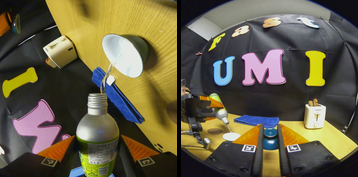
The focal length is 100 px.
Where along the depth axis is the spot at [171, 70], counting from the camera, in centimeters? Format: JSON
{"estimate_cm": 9.5}
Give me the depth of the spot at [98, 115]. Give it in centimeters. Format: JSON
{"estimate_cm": 11.2}
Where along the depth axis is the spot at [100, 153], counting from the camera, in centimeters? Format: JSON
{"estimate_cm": 9.1}
